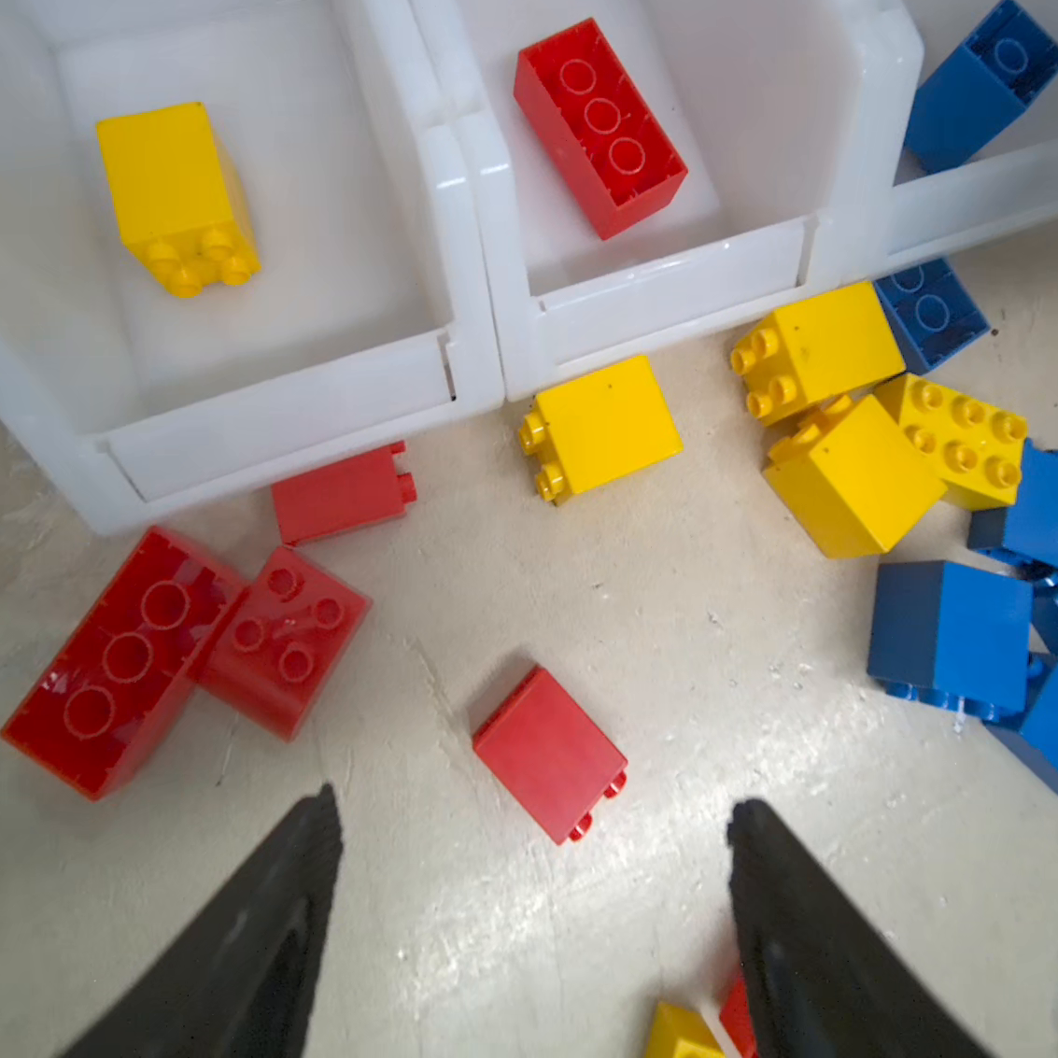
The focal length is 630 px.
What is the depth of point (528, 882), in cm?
19.6
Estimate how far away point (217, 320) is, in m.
0.210
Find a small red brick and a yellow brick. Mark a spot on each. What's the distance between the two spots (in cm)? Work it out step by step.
Small red brick: pixel (543, 746), depth ≈ 18.9 cm
Yellow brick: pixel (176, 195), depth ≈ 18.3 cm
Offset in the image plane ≈ 18.7 cm
Depth offset = 18.9 − 18.3 = 0.6 cm
Distance = √(offset in the image plane² + depth offset²) = √(18.7² + 0.6²) = 18.7 cm
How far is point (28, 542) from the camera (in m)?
0.196
